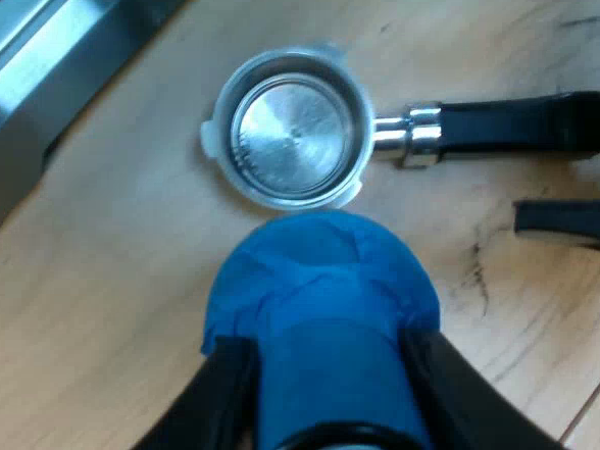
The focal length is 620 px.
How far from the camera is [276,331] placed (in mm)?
105

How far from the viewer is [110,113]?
0.267m

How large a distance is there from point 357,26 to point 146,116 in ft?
0.335

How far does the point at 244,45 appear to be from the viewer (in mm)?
276

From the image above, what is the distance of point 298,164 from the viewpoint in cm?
25.4

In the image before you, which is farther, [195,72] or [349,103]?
[195,72]

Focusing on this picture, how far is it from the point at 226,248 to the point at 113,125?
7.1 centimetres

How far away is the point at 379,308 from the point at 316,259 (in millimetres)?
16

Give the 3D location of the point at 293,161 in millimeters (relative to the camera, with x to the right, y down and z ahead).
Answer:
(-3, -26, 254)

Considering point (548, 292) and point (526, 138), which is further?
point (548, 292)

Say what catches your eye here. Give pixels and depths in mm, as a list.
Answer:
- espresso machine (34,47): 212 mm
- metal holder (294,139): 254 mm
- blue tamper (319,282): 118 mm
- wooden table (95,322): 257 mm
- dark handle (523,123): 258 mm

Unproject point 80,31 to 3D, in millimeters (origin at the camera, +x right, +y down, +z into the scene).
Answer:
(-75, -66, 217)

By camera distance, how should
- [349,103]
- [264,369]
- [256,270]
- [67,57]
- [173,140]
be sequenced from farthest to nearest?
[173,140] → [349,103] → [67,57] → [256,270] → [264,369]

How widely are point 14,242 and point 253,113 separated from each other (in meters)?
0.111

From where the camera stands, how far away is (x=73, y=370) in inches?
10.00

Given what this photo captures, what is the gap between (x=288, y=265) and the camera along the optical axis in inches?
4.79

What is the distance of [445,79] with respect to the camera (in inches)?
11.19

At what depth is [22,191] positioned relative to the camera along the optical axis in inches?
9.53
